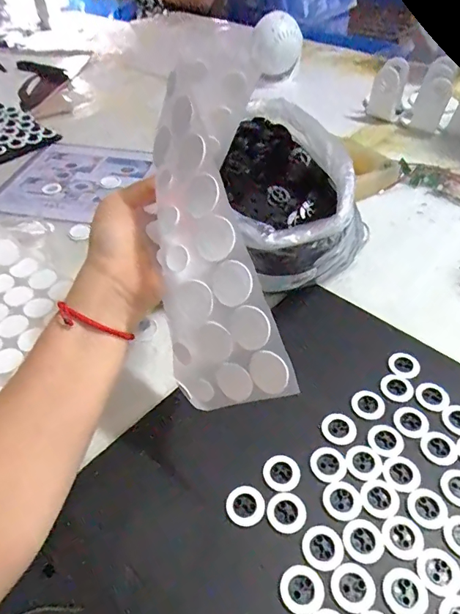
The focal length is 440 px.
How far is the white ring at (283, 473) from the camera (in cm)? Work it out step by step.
Edges: (262, 473), (300, 473)
Physical size ≈ 3.1 cm
Size in pixels = 300 − 262 = 38 px
Depth = focal length × physical size / size in pixels = 440 × 3.1 / 38 = 35.9 cm
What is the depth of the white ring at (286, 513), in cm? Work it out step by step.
Edges: (285, 492), (285, 534)
Physical size ≈ 3.2 cm
Size in pixels = 534 − 492 = 42 px
Depth = focal length × physical size / size in pixels = 440 × 3.2 / 42 = 33.5 cm
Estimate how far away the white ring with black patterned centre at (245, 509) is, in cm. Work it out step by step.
Edges: (245, 485), (245, 527)
Physical size ≈ 3.2 cm
Size in pixels = 527 − 485 = 42 px
Depth = focal length × physical size / size in pixels = 440 × 3.2 / 42 = 33.5 cm
